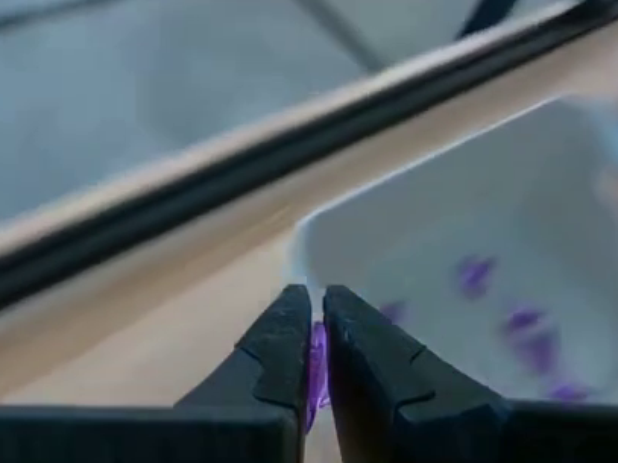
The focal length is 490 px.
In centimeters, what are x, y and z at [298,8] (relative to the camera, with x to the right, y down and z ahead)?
(-4.1, -81.4, 177.9)

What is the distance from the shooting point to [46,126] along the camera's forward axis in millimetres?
1297

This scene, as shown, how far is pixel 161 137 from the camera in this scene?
1.354 meters

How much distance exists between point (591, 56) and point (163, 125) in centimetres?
116.9

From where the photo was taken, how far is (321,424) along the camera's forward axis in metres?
0.231

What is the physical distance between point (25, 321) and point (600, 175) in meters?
0.299

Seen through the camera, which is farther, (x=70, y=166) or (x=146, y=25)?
(x=146, y=25)

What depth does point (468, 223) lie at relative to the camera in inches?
11.84

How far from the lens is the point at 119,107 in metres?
1.381

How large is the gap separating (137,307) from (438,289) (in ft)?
0.520

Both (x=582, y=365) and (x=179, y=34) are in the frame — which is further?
(x=179, y=34)

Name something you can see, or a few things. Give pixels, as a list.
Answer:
- purple trinket (315, 374)

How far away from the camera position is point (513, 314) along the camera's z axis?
275mm

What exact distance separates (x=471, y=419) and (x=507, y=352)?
239 mm

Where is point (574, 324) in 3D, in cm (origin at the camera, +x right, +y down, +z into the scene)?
(14.5, 5.1, 28.0)

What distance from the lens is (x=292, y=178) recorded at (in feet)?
0.967

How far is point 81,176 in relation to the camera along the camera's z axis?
1.235 m

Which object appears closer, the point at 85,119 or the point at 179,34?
the point at 85,119
